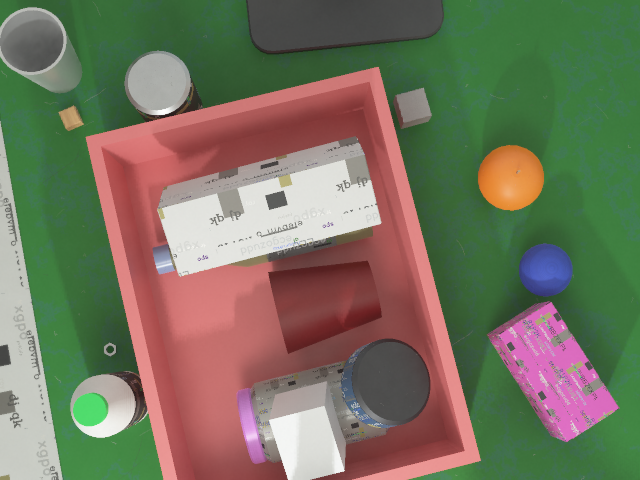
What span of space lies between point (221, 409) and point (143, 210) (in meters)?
0.23

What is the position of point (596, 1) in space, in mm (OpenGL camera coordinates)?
(315, 271, -1118)

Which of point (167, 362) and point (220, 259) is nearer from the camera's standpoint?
point (220, 259)

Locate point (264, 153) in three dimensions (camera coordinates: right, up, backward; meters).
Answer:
(-0.062, 0.096, -1.093)

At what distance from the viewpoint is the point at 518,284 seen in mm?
1085

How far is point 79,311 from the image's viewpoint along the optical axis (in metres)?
1.08

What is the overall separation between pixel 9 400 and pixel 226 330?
962 mm

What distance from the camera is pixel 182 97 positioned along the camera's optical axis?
979 millimetres

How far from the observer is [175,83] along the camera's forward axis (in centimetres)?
97.9

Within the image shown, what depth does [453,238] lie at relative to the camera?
1089 mm

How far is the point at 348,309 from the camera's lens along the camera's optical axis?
3.285 ft

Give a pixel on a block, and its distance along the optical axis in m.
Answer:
(308, 432), 0.926 m

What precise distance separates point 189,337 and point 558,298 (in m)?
0.41

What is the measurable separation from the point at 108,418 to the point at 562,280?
1.588 feet

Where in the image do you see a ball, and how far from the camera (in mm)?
[545, 270], 1030 mm

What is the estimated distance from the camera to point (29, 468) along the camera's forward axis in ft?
6.11

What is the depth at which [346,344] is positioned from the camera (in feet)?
3.52

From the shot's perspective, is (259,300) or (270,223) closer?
(270,223)

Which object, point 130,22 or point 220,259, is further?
point 130,22
